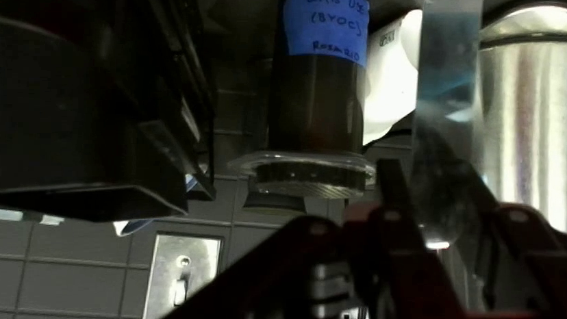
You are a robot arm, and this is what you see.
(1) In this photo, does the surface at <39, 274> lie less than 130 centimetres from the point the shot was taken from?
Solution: Yes.
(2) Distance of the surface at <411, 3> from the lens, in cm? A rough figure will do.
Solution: About 33 centimetres.
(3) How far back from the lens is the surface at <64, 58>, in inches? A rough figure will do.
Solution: About 7 inches.
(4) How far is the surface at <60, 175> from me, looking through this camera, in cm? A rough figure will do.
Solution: About 17 centimetres.
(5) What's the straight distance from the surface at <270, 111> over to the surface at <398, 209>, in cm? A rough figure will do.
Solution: About 19 centimetres.
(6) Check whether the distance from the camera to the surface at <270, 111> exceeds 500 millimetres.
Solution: No.
